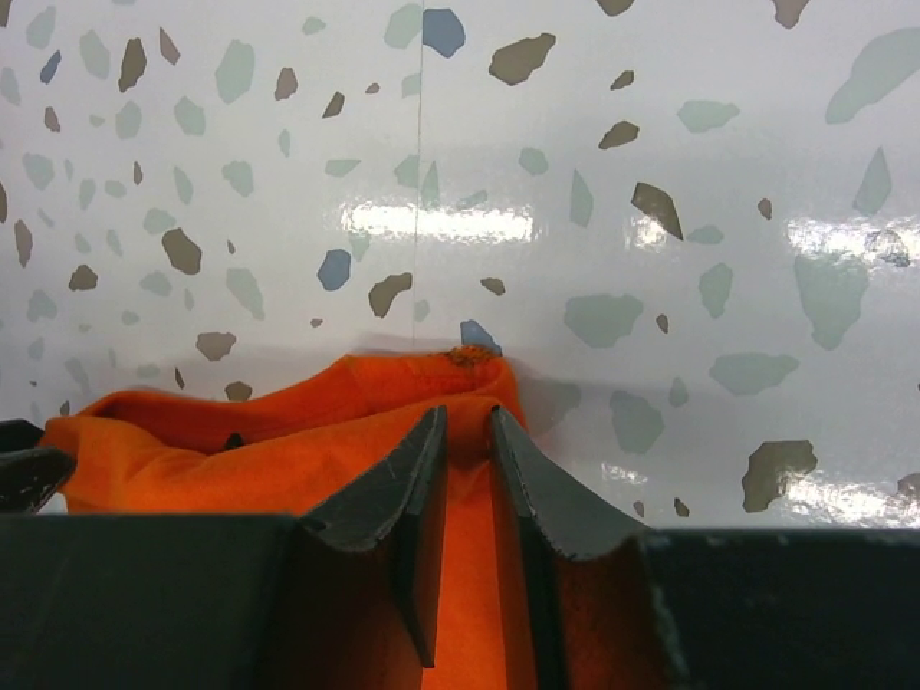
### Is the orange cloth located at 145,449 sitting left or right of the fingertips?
left

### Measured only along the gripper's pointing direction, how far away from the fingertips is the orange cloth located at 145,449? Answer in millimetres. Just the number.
14

